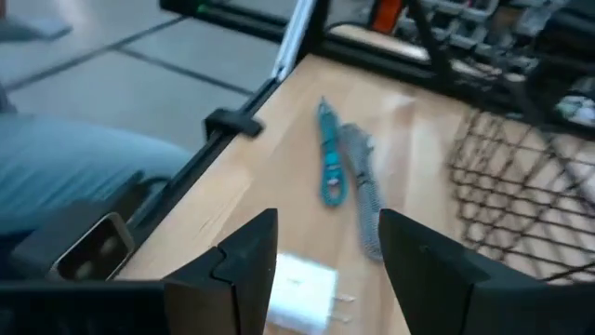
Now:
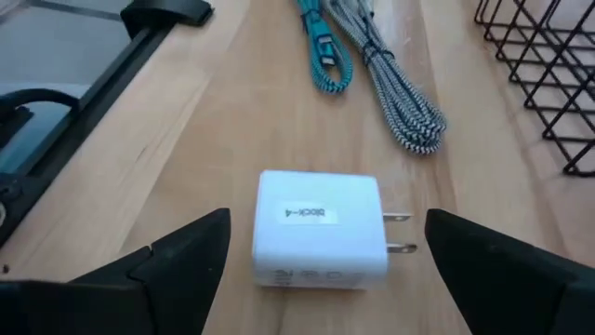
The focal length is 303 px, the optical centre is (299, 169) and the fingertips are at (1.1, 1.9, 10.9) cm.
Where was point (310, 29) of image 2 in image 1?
[324, 157]
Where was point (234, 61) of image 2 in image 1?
[271, 170]
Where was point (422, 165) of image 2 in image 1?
[377, 267]
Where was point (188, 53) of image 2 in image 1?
[242, 158]
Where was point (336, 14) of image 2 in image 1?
[345, 148]
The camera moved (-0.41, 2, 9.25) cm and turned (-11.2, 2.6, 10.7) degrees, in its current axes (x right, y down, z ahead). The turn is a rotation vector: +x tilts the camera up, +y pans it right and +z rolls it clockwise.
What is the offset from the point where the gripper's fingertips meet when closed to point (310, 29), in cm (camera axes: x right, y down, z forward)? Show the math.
Same point in image 1: (324, 157)
Lens distortion: small
Corrected for the turn = (324, 157) rotated by (11.2, -2.6, -10.7) degrees = (302, 94)
Shift in y = 94 - 29 = 65 px
Pixels from centre = 94 - 169 = -75 px
Depth = (focal length · move down - pixels from centre · move ahead) / shift = (303 · 2 - (-75) · 9.25) / 65 = (606 - (-693.75)) / 65 = 1299.75 / 65 = 20.0 cm
Right of the camera = (x - centre x) · depth / focal length = (310 - 299) · 20.0 / 303 = 0.7 cm
Down from the camera = (y - centre y) · depth / focal length = (29 - 169) · 20.0 / 303 = -9.2 cm
From the fingertips = (right, down, depth) - fingertips = (0.7, -9.2, 20.0) - (1.1, 1.9, 10.9) = (-0.4, -11.1, 9.1) cm
Between the fingers? no
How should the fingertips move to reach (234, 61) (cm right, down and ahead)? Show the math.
Same point in image 1: (271, 170)
Lens distortion: small
Corrected for the turn = (271, 170) rotated by (11.2, -2.6, -10.7) degrees = (252, 117)
Shift in y = 117 - 61 = 56 px
Pixels from centre = 117 - 169 = -52 px
Depth = (focal length · move down - pixels from centre · move ahead) / shift = (303 · 2 - (-52) · 9.25) / 56 = (606 - (-481)) / 56 = 1087 / 56 = 19.4 cm
Right of the camera = (x - centre x) · depth / focal length = (234 - 299) · 19.4 / 303 = -4.2 cm
Down from the camera = (y - centre y) · depth / focal length = (61 - 169) · 19.4 / 303 = -6.9 cm
From the fingertips = (right, down, depth) - fingertips = (-4.2, -6.9, 19.4) - (1.1, 1.9, 10.9) = (-5.3, -8.8, 8.5) cm
Between the fingers? no
